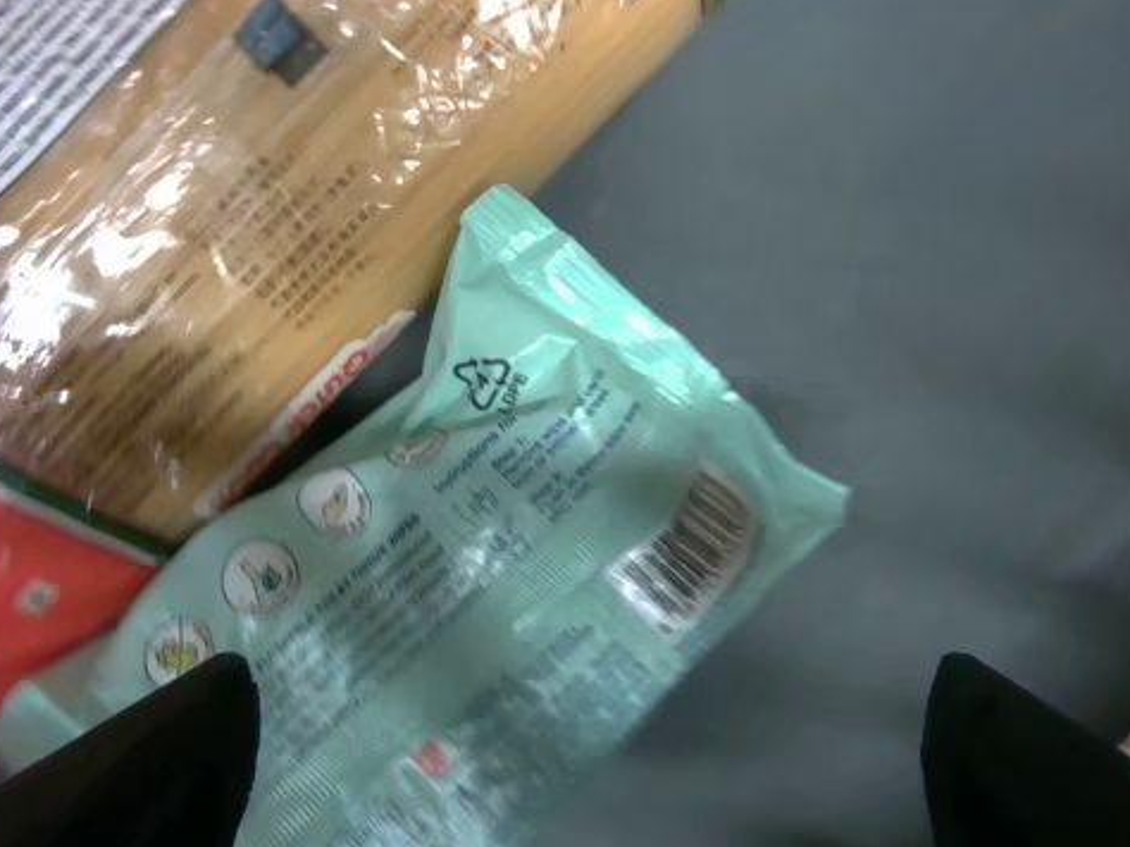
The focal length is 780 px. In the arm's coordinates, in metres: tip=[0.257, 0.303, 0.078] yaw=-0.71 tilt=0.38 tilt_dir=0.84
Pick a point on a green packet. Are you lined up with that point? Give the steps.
Green packet: pixel (487, 576)
Going straight down, the gripper lands at: (570, 609)
Offset right in the picture: about -0.014 m
Offset up in the picture: about 0.005 m
Picture right, in the arm's axes = (cos(yaw), sin(yaw)) = (cos(-0.71), sin(-0.71)) = (0.758, -0.652)
Picture up, in the arm's axes = (-sin(yaw), cos(yaw)) = (0.652, 0.758)
Move = offset right * picture right + offset up * picture up = -0.014 * (0.758, -0.652) + 0.005 * (0.652, 0.758) = (-0.007, 0.013) m
Goal = tip + move = (0.257, 0.303) + (-0.007, 0.013) = (0.250, 0.316) m
Length of the move = sqrt((-0.007)^2 + 0.013^2) = 0.015 m
Lined up (within 0.02 m)? 0.015 < 0.02, so yes
